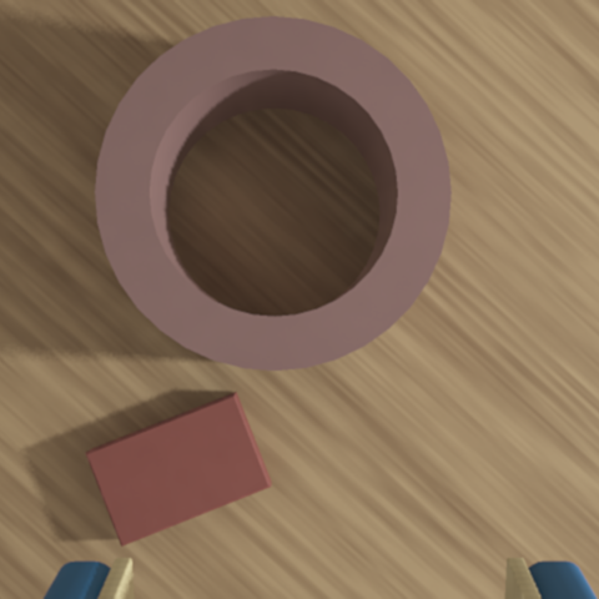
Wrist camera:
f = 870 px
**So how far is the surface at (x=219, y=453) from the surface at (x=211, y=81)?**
0.12 meters

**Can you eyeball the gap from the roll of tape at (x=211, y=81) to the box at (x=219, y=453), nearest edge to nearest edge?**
0.01 meters

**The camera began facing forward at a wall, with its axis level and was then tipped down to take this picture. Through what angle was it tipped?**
88°

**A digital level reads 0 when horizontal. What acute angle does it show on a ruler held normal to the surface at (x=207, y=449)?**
90°

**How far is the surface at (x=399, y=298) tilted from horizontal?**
0°

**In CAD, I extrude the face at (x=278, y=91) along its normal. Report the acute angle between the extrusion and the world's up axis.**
90°

